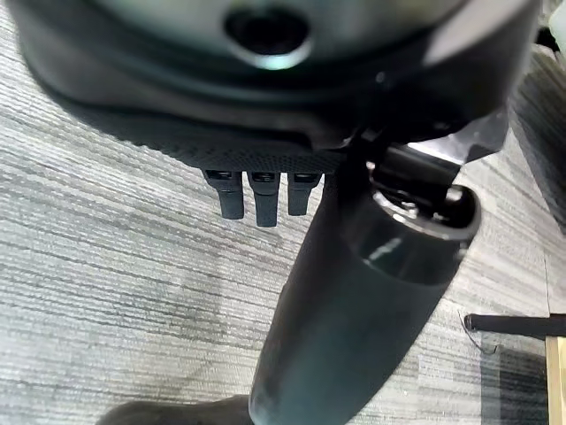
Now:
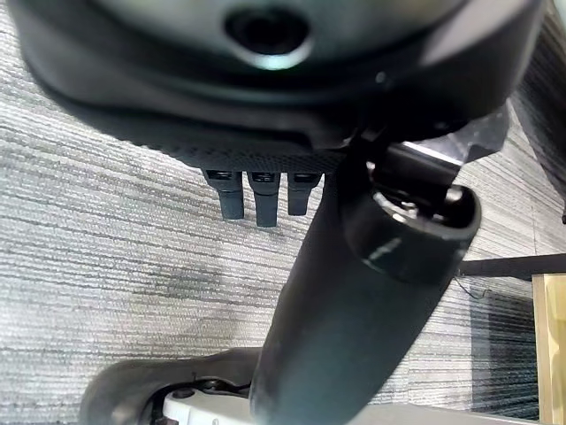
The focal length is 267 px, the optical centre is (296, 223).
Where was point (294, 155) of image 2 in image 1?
on the gripper
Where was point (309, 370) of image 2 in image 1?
on the gripper
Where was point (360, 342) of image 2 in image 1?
on the gripper
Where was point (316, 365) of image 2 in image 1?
on the gripper
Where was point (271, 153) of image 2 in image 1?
on the gripper
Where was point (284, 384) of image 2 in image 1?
on the gripper
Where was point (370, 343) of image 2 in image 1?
on the gripper
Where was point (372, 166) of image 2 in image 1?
on the gripper
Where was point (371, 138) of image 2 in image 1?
on the gripper
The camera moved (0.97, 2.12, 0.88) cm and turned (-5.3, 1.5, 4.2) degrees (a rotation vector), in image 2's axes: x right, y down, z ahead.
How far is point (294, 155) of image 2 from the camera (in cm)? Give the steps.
In image 1: it moves with the camera, so can't triangulate
Depth ~ 6.9 cm
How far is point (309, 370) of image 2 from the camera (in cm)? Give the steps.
In image 1: it moves with the camera, so can't triangulate
Depth ~ 6.7 cm
